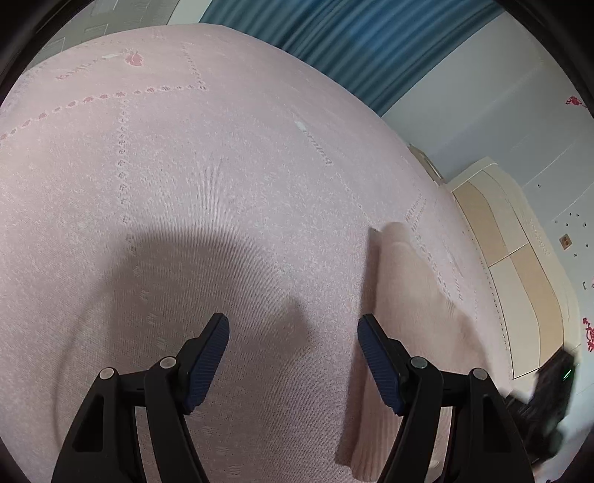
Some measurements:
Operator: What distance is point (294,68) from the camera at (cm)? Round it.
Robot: It's about 75 cm away.
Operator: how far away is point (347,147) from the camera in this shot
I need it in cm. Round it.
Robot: Looks like 48 cm.
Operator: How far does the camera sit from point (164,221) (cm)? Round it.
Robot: Roughly 16 cm.
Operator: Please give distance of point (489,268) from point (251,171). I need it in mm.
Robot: I'd say 1685 mm.
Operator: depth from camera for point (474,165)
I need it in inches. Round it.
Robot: Roughly 57 in.
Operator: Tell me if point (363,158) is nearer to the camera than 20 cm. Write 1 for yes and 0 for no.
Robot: 0
